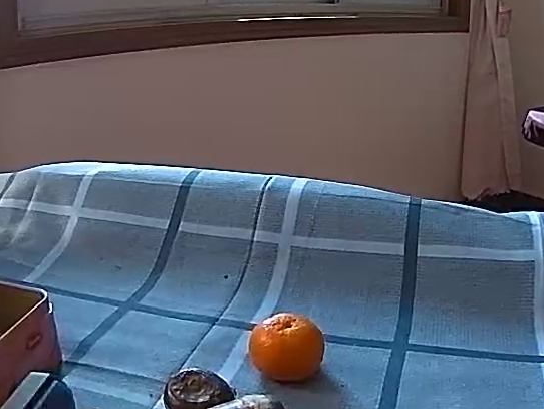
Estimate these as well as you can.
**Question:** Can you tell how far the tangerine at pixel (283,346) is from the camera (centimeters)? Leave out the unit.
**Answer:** 37.2

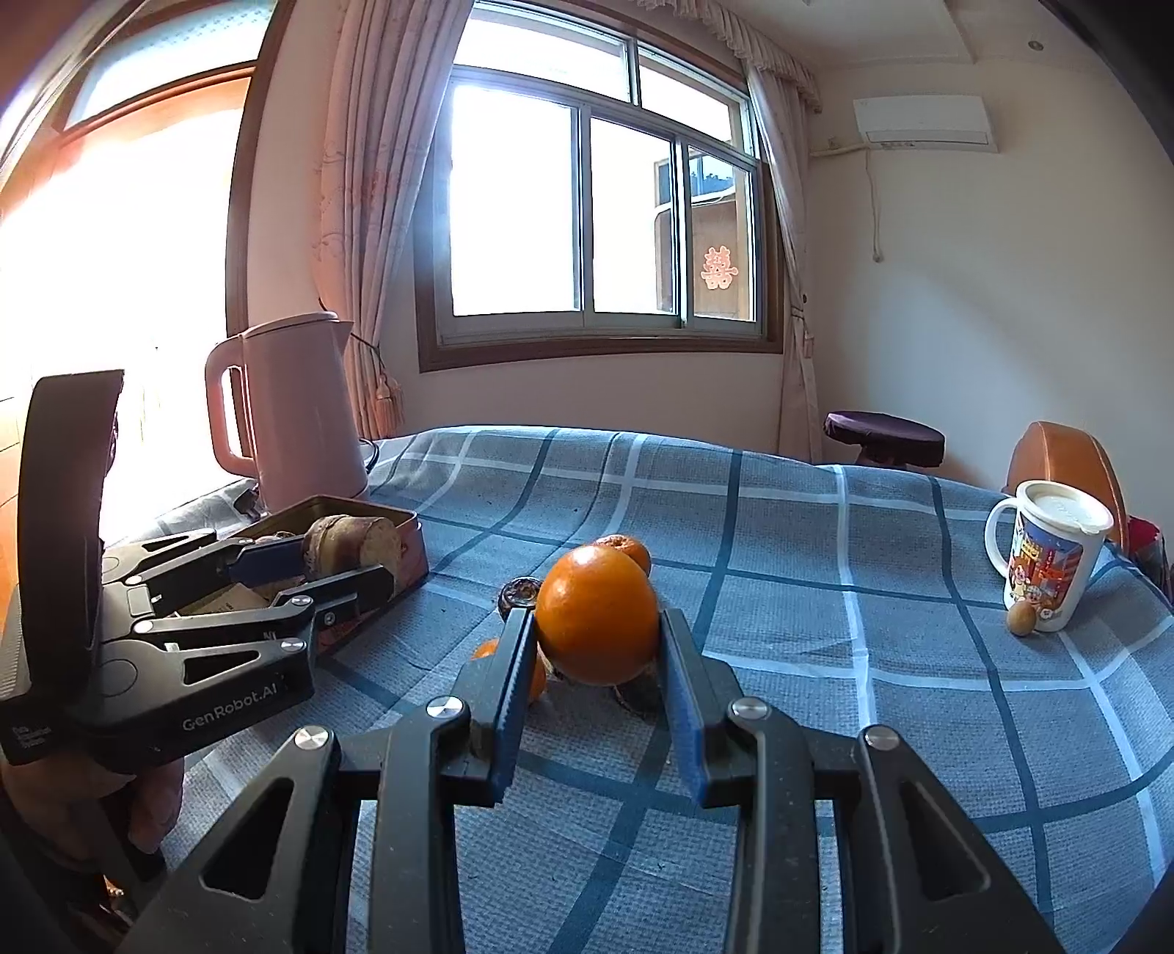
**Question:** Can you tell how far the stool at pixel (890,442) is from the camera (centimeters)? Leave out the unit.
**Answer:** 160.6

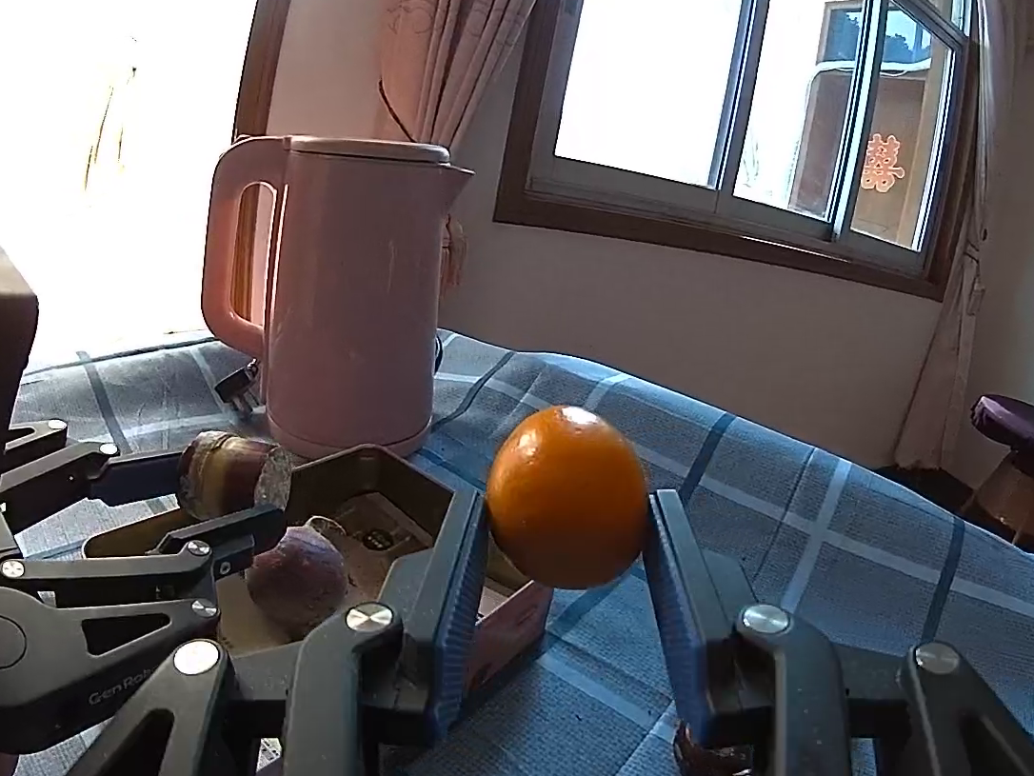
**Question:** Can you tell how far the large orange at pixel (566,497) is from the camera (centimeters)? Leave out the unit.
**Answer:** 10.9

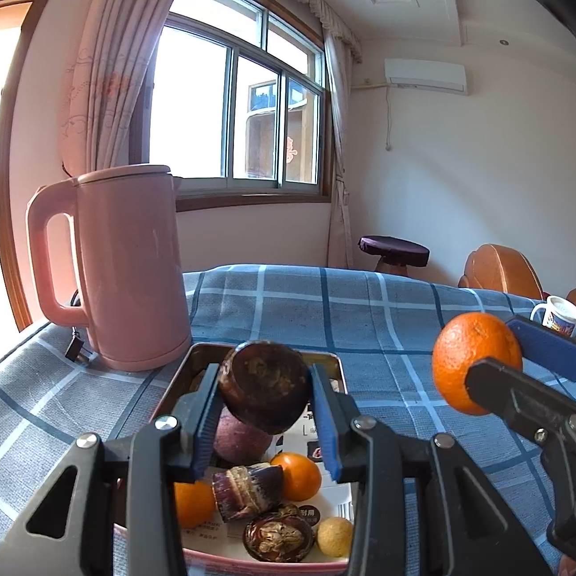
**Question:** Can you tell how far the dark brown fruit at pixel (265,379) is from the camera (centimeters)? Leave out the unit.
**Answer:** 10.3

